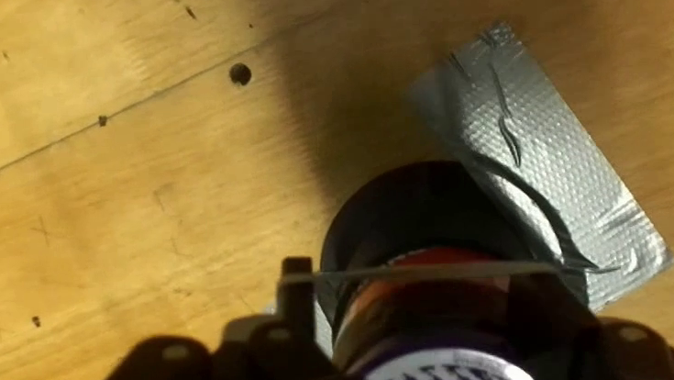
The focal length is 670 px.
[request] how much behind the spot at <230, 364> is the spot at <35, 371>
1. 82.5 cm
2. 53.3 cm
3. 34.4 cm
4. 22.3 cm
[reply] 4. 22.3 cm
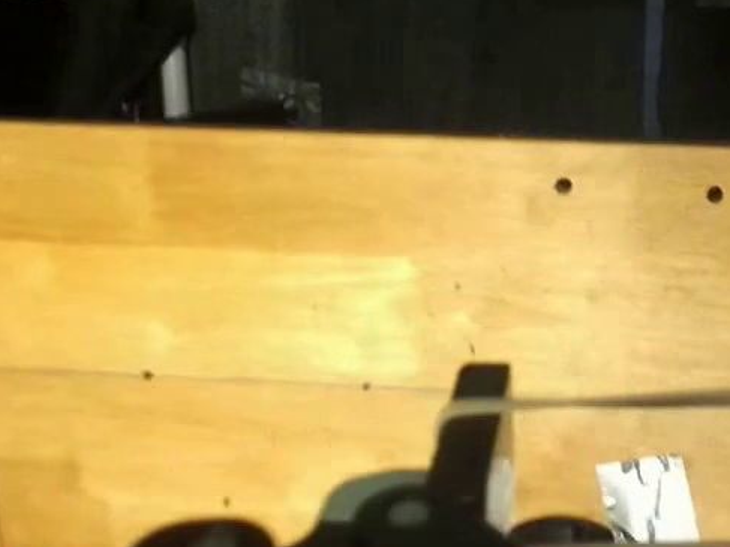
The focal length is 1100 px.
[request] how much behind the spot at <487, 141> is the spot at <153, 460>
1. 10.6 cm
2. 15.6 cm
3. 23.1 cm
[reply] 1. 10.6 cm
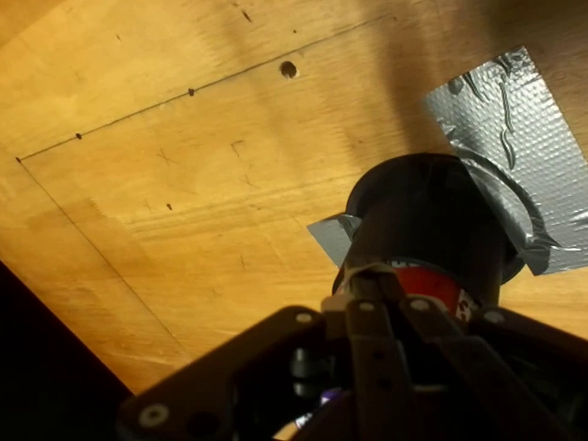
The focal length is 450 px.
[request] how much behind the spot at <333, 219> is the spot at <2, 163>
1. 12.6 cm
2. 19.0 cm
[reply] 1. 12.6 cm
